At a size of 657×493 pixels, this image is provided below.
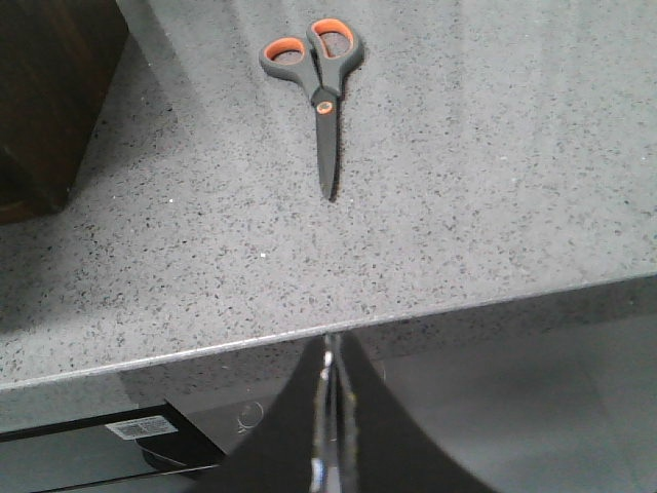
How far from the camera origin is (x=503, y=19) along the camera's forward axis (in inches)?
14.96

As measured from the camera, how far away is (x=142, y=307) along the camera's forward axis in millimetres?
268

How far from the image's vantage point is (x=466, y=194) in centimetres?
27.5

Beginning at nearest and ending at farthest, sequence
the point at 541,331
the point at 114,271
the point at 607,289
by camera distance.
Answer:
the point at 607,289 < the point at 541,331 < the point at 114,271

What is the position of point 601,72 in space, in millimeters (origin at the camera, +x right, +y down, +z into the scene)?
(168, -102, 317)

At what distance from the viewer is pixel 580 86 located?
0.312m

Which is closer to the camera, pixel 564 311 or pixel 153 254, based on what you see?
pixel 564 311

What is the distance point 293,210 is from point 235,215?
35 millimetres

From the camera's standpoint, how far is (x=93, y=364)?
0.823 ft

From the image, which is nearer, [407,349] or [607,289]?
[607,289]

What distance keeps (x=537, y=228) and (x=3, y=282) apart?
0.304m

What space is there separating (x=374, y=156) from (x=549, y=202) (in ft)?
0.343

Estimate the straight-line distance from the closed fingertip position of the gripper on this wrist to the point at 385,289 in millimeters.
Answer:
130

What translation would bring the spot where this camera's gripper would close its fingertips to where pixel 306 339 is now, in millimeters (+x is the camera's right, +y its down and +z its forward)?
(-13, 18, 124)

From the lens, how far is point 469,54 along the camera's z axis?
1.178ft

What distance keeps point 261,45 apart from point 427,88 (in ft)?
0.537

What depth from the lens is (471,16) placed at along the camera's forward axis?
0.391 m

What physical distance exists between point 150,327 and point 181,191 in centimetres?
10.0

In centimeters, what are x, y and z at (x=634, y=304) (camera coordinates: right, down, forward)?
(14.2, 3.2, 23.9)

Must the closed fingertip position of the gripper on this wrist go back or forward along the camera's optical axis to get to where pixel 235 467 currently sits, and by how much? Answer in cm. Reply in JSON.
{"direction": "back", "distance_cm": 5.0}

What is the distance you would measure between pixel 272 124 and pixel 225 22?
180 mm

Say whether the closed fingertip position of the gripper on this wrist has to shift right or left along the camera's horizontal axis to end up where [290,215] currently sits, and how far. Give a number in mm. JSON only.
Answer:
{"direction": "left", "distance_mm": 25}

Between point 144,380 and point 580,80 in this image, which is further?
point 580,80

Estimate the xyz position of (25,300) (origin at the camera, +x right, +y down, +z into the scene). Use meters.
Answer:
(-0.175, 0.037, 0.290)

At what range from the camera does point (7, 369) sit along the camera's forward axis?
259mm

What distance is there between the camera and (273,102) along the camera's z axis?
37.0 cm

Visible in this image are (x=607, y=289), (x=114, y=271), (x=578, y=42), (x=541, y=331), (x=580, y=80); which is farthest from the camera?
(x=578, y=42)
